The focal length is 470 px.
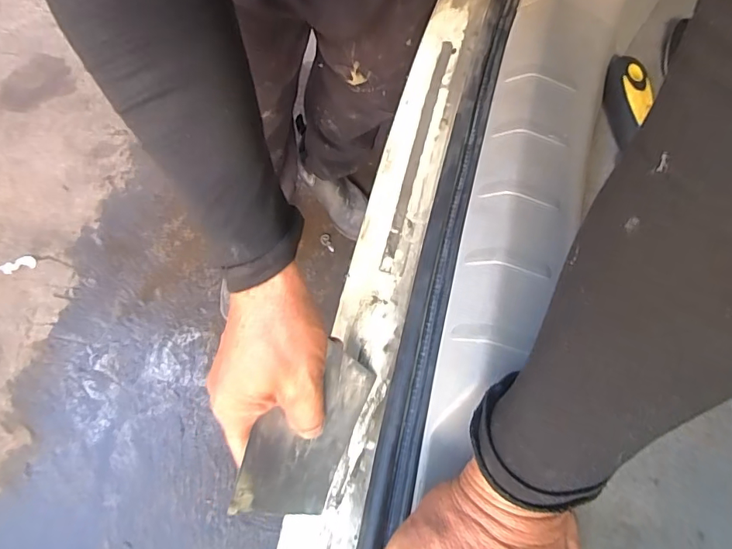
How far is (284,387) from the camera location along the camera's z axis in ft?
0.884

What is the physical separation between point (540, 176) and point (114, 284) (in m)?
0.971

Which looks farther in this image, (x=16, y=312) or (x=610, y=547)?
(x=16, y=312)

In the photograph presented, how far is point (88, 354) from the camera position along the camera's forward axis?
97.0cm

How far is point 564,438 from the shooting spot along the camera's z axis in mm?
189

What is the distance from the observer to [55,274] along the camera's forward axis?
3.321ft

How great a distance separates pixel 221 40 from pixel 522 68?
24.6cm

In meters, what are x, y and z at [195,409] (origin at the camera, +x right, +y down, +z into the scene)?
(-0.340, 0.268, 0.931)

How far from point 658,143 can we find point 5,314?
1.200 m

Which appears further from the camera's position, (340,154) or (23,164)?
(23,164)

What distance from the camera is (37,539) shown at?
0.861 metres

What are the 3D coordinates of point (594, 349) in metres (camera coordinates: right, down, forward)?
(0.080, 0.026, 0.163)

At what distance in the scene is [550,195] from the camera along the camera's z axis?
33.9cm

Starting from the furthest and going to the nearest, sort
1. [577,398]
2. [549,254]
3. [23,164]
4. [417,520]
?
[23,164] → [549,254] → [417,520] → [577,398]

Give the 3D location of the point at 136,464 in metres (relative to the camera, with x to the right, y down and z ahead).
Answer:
(-0.450, 0.371, 0.913)

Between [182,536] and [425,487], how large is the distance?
0.786m

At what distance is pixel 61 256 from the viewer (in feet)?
3.363

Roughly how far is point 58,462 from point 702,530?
1043 mm

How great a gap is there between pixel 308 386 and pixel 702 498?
0.920 ft

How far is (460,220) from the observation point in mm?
342

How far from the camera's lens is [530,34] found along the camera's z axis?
38.9cm

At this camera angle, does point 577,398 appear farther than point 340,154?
No

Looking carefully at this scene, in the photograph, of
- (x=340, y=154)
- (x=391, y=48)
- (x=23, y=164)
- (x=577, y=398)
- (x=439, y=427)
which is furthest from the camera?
(x=23, y=164)
